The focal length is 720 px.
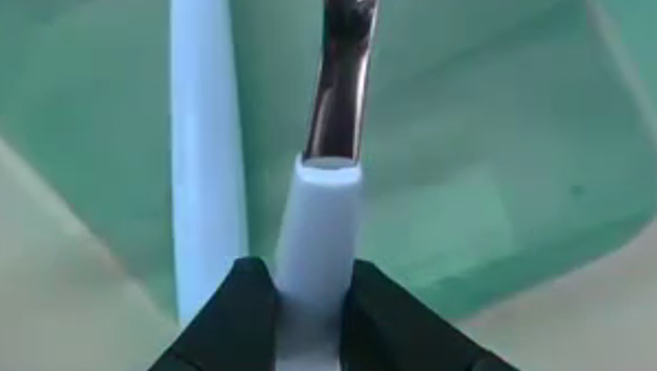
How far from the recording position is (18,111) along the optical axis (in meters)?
0.136

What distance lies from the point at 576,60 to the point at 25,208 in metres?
0.114

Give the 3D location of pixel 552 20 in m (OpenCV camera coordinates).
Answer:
(0.039, -0.029, 0.131)

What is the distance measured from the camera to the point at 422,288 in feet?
0.531

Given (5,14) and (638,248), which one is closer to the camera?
(5,14)

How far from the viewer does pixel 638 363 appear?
175 mm

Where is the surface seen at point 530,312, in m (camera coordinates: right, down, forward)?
(0.044, 0.028, 0.166)

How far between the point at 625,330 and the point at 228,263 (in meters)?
0.093

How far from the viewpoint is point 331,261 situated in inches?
3.62

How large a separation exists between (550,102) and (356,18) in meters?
0.066

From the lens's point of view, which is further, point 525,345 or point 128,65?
point 525,345

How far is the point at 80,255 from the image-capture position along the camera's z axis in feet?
0.506

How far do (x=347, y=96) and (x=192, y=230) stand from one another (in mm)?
55

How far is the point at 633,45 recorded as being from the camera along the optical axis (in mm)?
134

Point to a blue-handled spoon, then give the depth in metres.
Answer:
[342, 25], 0.085 metres

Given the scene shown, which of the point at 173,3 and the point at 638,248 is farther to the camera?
the point at 638,248

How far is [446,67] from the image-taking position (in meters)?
0.135

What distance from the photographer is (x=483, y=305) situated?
0.165 meters
